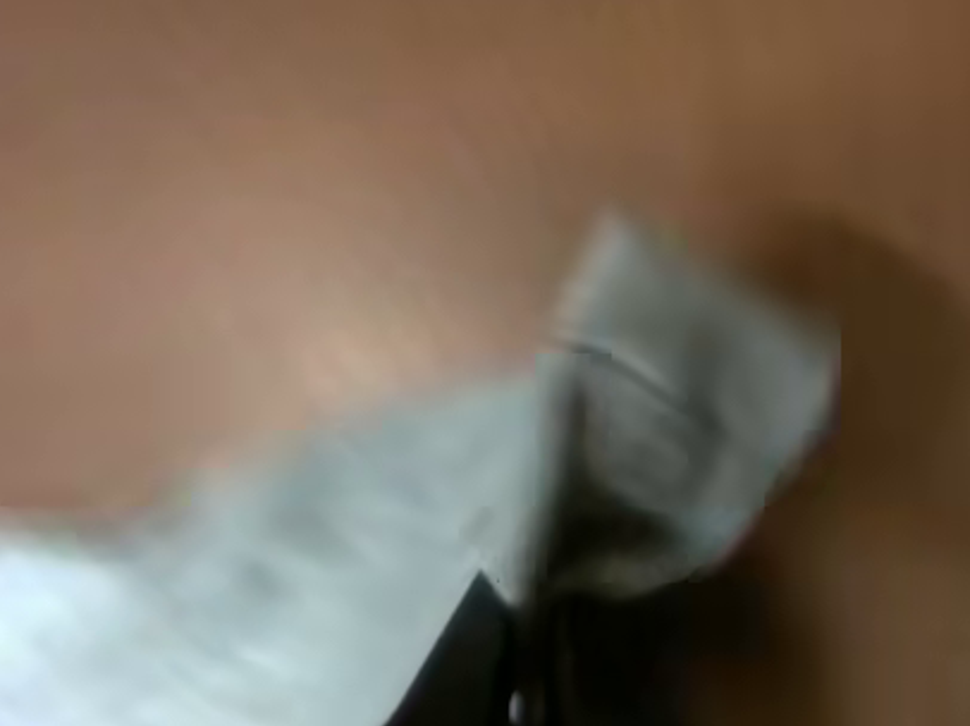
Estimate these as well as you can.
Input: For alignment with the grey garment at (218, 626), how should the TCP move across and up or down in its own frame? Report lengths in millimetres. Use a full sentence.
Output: The alignment correction needed for the grey garment at (218, 626) in the gripper frame is 71 mm to the left and 66 mm down.
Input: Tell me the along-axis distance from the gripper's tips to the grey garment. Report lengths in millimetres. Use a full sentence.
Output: Only counting the approach direction, the grey garment is forward of the fingertip plane by 59 mm.
